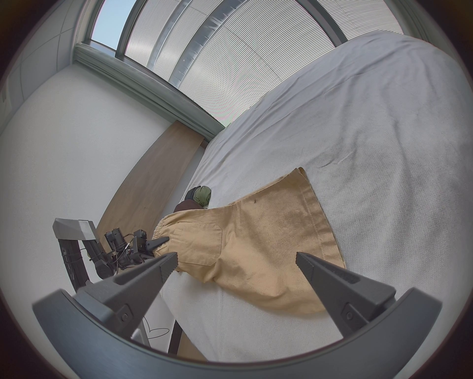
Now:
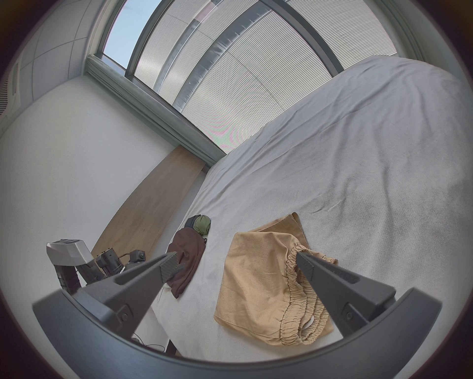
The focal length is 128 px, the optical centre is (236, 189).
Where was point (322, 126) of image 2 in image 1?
[326, 88]
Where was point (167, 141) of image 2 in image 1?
[164, 117]
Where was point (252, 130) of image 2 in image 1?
[251, 101]
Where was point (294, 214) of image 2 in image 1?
[300, 168]
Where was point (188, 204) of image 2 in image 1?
[188, 179]
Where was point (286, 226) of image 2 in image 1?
[292, 181]
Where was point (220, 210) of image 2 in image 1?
[221, 178]
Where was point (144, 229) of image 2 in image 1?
[145, 207]
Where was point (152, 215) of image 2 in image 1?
[152, 192]
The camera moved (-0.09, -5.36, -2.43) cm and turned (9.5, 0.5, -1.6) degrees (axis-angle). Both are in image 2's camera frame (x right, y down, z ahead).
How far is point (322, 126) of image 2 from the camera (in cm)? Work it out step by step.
In image 1: (326, 88)
Lens distortion: too large to triangulate
Depth ≈ 39.9 cm
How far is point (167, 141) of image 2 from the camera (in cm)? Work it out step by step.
In image 1: (164, 117)
Lens distortion: too large to triangulate
Depth ≈ 136.3 cm
